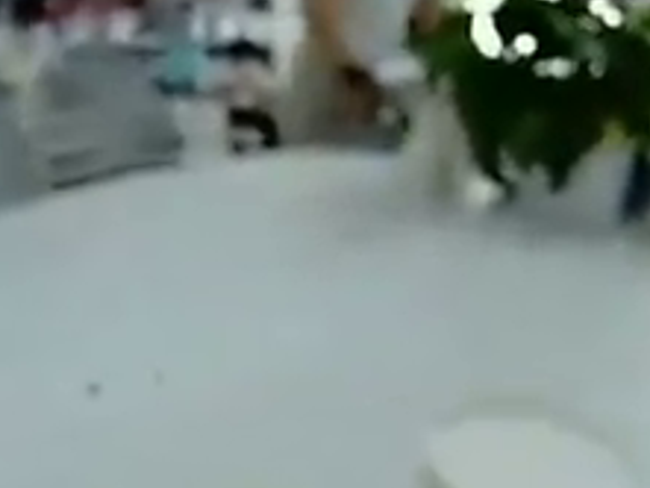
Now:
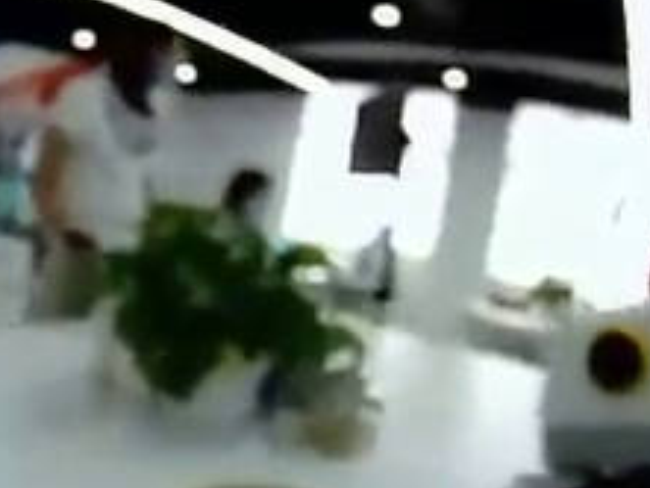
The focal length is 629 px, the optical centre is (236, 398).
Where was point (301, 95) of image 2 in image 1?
out of view
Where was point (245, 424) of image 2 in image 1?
[618, 217]
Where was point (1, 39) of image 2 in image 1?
out of view
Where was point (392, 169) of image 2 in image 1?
out of view
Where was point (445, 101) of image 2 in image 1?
out of view
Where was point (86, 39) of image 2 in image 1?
out of view
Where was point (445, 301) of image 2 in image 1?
hidden
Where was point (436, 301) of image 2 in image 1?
hidden
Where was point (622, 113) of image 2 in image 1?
out of view
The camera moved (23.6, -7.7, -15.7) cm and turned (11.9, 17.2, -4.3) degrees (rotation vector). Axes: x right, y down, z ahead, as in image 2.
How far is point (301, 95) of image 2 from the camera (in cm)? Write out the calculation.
Same point in image 1: out of view, so can't triangulate
Depth ≈ 579.6 cm
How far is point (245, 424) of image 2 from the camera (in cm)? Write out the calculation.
Same point in image 1: (618, 217)
Lens distortion: too large to triangulate
Depth ≈ 94.5 cm
